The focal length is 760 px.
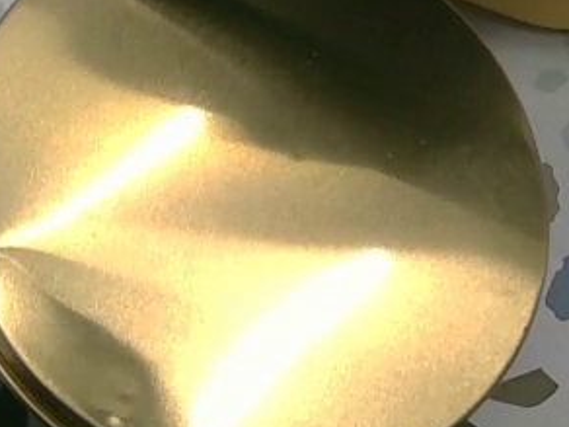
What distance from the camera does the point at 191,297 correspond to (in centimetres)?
9.4

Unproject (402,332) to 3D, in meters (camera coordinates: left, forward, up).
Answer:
(-0.015, 0.097, -0.015)

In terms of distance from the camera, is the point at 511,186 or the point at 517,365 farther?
the point at 517,365

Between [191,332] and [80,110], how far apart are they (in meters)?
0.03

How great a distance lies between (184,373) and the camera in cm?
9.0

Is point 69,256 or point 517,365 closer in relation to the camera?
point 69,256

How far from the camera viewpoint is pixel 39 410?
0.09 m

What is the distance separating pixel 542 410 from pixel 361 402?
0.302ft

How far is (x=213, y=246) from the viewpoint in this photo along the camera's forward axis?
3.80 inches

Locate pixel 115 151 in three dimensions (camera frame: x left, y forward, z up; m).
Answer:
(0.022, 0.099, 0.008)

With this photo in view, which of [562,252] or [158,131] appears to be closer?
[158,131]

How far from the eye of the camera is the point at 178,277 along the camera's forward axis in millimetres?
94

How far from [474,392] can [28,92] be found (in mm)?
70

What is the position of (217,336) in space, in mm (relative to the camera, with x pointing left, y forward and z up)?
(8, 92, -15)

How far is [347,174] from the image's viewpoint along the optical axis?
0.339ft

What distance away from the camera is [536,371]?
0.568 ft

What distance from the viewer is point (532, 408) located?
0.552ft

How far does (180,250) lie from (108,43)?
31 mm

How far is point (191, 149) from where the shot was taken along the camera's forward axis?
10.1cm
